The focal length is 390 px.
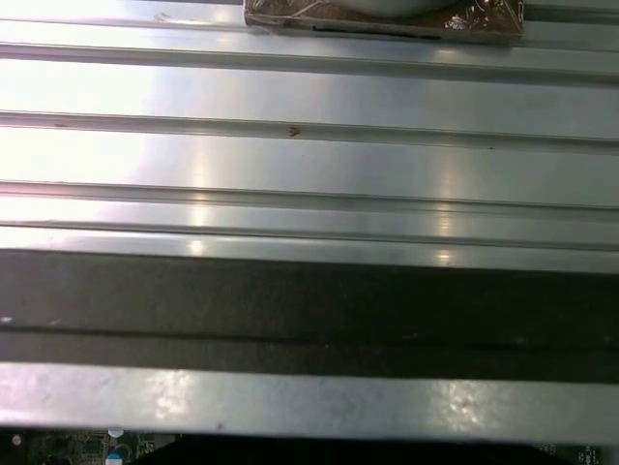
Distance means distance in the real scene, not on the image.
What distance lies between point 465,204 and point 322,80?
111 mm

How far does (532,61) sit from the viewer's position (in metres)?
0.229

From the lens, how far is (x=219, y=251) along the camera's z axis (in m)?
0.221

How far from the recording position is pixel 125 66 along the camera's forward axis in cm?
22.2

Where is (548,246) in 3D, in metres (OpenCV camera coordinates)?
(0.144, 0.006, 0.227)

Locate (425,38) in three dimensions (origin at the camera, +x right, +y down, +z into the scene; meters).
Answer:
(0.071, -0.119, 0.228)

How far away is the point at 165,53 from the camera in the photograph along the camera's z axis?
222mm

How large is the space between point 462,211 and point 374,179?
0.183 feet

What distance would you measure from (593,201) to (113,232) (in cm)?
28.0

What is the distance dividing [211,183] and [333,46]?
10.8 cm

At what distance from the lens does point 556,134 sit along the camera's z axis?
225 mm

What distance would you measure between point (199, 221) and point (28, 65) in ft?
0.442

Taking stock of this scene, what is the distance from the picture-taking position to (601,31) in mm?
230

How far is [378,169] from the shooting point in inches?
8.76

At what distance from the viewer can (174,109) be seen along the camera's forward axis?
221 mm

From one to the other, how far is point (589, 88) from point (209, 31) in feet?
0.753

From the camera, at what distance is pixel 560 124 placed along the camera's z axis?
0.225m

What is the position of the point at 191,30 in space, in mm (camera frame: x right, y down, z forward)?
(-68, -121, 224)
